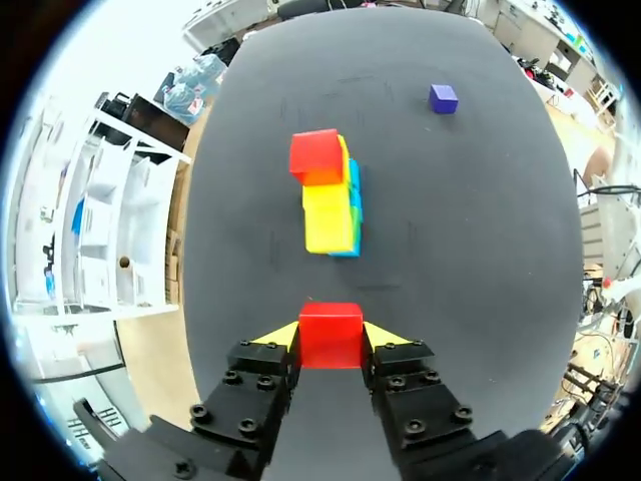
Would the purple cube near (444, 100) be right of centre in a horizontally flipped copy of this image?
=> no
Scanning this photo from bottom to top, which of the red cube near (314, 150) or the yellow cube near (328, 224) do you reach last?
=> the red cube
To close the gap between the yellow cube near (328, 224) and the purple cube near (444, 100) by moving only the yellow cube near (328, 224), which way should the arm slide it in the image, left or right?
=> right
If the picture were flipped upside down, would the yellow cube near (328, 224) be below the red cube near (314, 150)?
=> no
